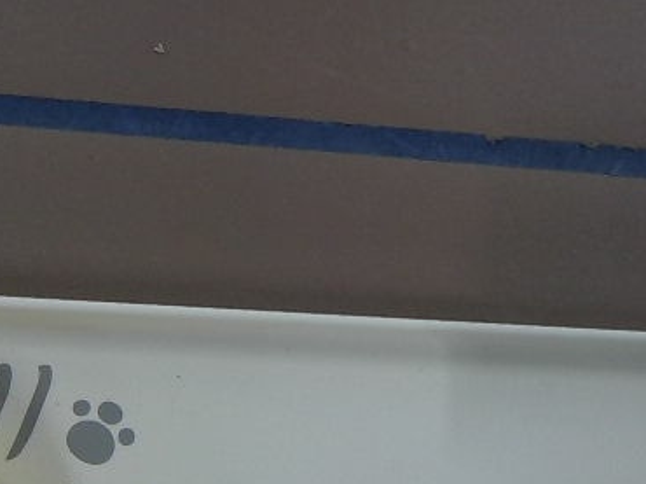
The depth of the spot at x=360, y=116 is ten inches.
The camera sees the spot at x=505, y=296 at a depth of ten inches.
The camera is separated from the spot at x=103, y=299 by ten inches.
